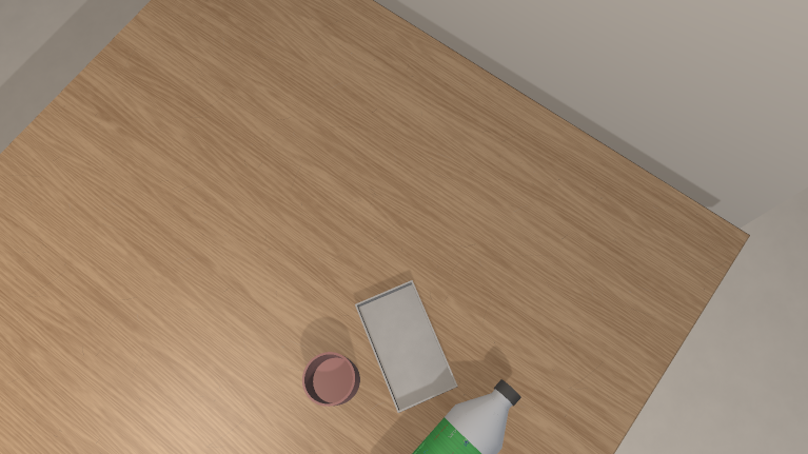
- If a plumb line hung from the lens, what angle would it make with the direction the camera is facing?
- 18°
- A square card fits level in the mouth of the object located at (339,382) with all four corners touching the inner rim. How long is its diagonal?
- 2in
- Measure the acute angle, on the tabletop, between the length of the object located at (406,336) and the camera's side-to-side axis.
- 68°
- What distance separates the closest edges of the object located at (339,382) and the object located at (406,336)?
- 1in
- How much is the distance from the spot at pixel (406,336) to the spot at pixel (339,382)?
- 4in
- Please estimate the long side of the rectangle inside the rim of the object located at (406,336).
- 5in
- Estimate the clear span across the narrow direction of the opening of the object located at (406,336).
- 3in
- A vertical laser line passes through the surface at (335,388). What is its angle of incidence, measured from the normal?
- 0°
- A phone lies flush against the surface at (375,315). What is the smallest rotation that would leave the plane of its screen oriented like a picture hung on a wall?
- 90°
